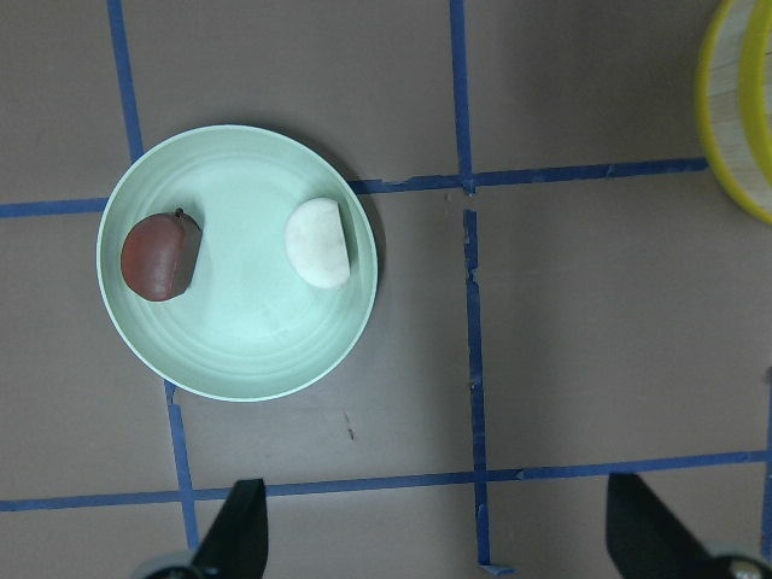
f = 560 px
Edge to edge, the plate seen at column 250, row 334 spans 197 millimetres.
The estimated depth of the plate seen at column 250, row 334 from the camera is 433 millimetres.
